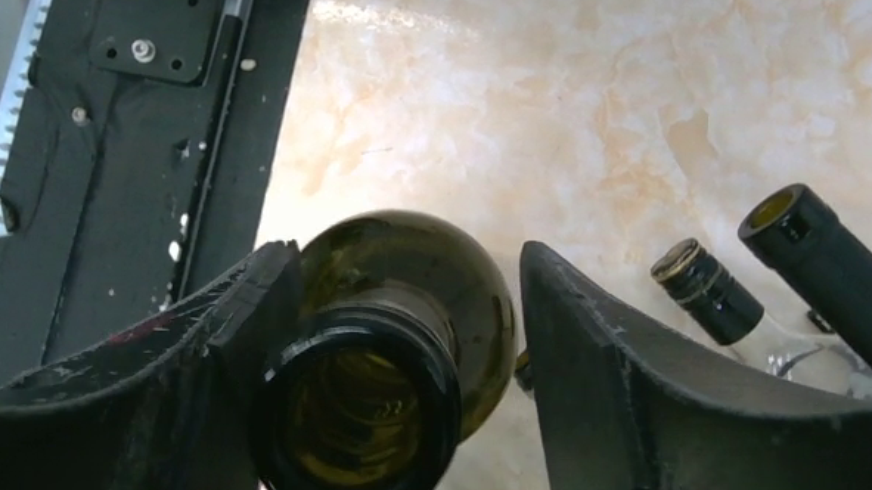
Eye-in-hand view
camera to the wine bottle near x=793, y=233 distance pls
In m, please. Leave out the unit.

0.216

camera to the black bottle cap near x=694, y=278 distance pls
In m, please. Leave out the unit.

0.304

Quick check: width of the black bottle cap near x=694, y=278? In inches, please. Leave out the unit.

1.1

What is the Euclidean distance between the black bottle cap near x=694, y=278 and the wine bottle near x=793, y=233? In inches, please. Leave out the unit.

3.7

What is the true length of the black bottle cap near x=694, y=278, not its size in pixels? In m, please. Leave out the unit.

0.052

